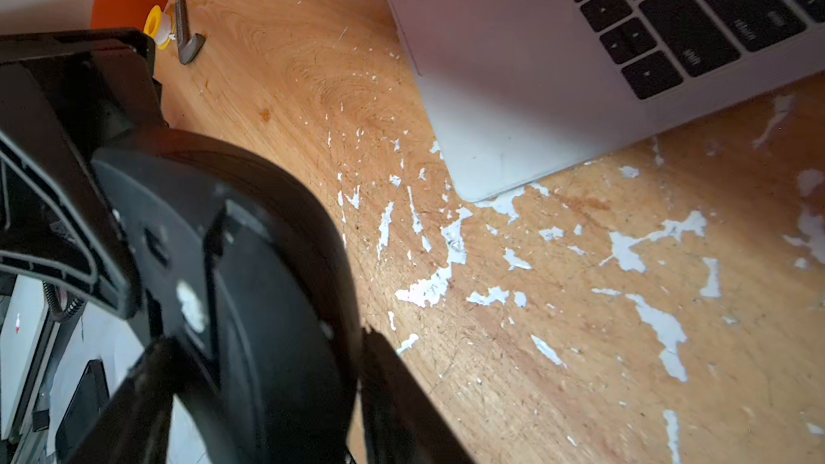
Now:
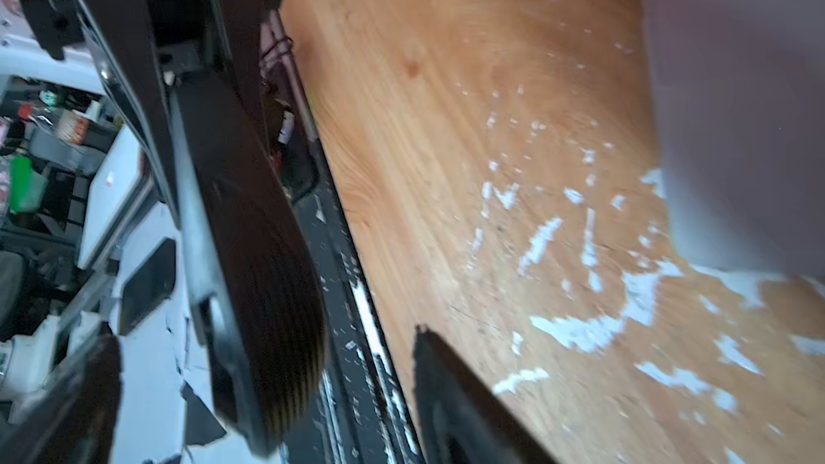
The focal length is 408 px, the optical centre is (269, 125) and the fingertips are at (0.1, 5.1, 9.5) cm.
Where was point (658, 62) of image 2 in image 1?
[414, 60]
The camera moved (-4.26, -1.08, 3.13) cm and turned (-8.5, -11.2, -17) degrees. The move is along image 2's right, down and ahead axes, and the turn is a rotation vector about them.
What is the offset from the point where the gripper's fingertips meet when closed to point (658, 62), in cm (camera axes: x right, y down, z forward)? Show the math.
Match in image 1: (414, 60)
Lens distortion: small
With the camera's turn undone = (414, 60) rotated by (8.5, 11.2, 17) degrees = (542, 52)
Parallax in x = 542 − 658 = -116 px
Pixels from centre = 542 − 269 = 273 px
Depth = (focal length × move right − pixels from centre × move ahead) / parallax = (408 × (-4.26) − 273 × 3.13) / (-116) = (-1738.08 − 854.49) / (-116) = -2592.57 / (-116) = 22.3 cm
Right of the camera ≈ 21.4 cm
Down from the camera ≈ -3.2 cm
From the fingertips = (right, down, depth) − fingertips = (21.4, -3.2, 22.3) − (0.1, 5.1, 9.5) = (21.3, -8.3, 12.8) cm
If I closed now, would that point be between the fingertips? no
